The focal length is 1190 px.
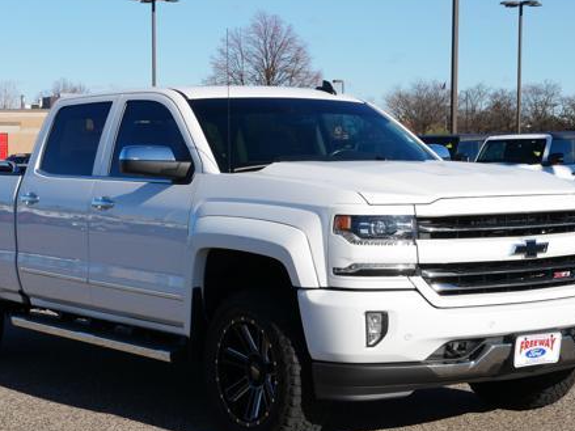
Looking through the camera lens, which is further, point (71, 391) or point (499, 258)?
point (71, 391)

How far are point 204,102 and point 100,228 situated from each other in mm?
1029

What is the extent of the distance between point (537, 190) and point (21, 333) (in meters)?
5.90

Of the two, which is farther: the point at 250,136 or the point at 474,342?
the point at 250,136

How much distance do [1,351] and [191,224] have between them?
12.1 ft

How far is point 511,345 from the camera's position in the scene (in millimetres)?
6033

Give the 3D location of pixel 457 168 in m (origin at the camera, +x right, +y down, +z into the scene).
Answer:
(0.97, -0.27, 6.82)

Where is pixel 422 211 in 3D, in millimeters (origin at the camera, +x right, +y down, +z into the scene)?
(653, -19, 5807)

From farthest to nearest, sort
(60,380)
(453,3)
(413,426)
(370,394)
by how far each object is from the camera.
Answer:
(453,3), (60,380), (413,426), (370,394)

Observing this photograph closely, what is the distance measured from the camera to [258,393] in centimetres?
628

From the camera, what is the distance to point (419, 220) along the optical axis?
19.1 ft

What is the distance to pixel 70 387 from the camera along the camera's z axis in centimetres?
819

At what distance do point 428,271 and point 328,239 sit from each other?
518 mm

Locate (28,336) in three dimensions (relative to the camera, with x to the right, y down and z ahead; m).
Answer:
(-2.31, 1.07, 10.53)

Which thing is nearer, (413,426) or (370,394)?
(370,394)

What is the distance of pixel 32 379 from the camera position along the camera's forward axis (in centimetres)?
851

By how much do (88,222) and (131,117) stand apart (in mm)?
729

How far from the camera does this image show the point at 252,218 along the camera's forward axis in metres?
6.26

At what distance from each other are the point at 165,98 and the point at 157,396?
78.0 inches

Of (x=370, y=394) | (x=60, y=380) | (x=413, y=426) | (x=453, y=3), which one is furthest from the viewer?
(x=453, y=3)

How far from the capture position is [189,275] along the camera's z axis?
22.0 ft

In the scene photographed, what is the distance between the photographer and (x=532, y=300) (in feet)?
20.2

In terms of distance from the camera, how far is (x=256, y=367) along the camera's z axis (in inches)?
247
